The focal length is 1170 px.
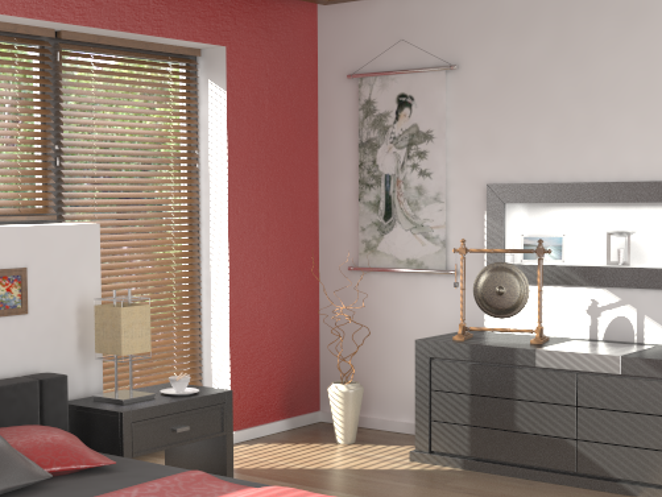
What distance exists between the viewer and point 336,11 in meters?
6.67

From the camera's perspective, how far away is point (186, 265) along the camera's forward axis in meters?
6.18

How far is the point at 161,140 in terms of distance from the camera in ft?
19.7

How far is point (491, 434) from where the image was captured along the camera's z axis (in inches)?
218

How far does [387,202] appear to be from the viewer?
21.3ft

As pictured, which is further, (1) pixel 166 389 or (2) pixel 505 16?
(2) pixel 505 16

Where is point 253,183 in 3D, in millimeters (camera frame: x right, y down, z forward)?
(-418, -349, 6321)

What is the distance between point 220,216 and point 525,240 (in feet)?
5.23

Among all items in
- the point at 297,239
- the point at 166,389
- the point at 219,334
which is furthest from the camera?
the point at 297,239

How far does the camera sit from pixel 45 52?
17.6 ft

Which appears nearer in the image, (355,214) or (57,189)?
(57,189)

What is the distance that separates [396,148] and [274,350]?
130 centimetres

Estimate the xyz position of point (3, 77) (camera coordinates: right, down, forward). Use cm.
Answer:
(-147, -77, 518)

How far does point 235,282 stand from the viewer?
6.21 metres

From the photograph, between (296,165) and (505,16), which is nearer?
(505,16)

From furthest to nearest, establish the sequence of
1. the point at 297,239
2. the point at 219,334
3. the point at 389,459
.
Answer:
the point at 297,239 → the point at 219,334 → the point at 389,459

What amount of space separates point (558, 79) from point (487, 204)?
2.38ft

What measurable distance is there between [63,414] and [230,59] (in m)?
2.19

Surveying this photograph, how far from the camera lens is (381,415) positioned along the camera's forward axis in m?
6.59

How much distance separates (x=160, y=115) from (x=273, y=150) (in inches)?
27.8

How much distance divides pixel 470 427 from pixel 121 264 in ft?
6.19

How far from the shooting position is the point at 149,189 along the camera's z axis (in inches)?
233

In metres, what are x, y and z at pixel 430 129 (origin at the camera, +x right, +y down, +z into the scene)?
(0.53, -0.63, 6.32)
